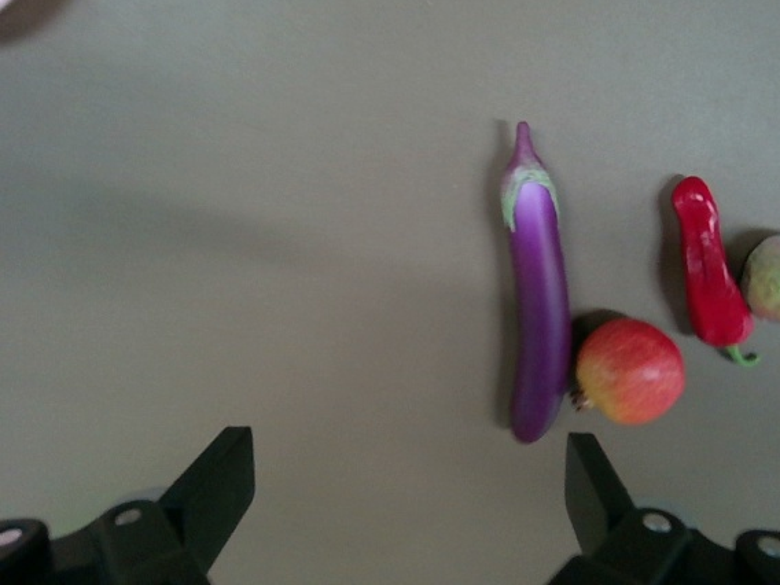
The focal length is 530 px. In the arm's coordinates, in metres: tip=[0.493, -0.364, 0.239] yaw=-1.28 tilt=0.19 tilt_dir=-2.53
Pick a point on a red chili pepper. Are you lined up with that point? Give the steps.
Red chili pepper: pixel (721, 320)
Going straight down, the gripper lands at: (409, 258)
Gap right in the picture ≈ 0.232 m
Gap up in the picture ≈ -0.051 m
Picture right, in the arm's axes = (cos(yaw), sin(yaw)) = (cos(-1.28), sin(-1.28)) = (0.287, -0.958)
Picture up, in the arm's axes = (-sin(yaw), cos(yaw)) = (0.958, 0.287)
Move = gap right * picture right + gap up * picture up = 0.232 * (0.287, -0.958) + (-0.051) * (0.958, 0.287) = (0.018, -0.237) m
Goal = tip + move = (0.493, -0.364) + (0.018, -0.237) = (0.511, -0.601) m
Length of the move = sqrt(0.018^2 + (-0.237)^2) = 0.238 m
Lined up (within 0.02 m)? 0.238 >= 0.02, so no
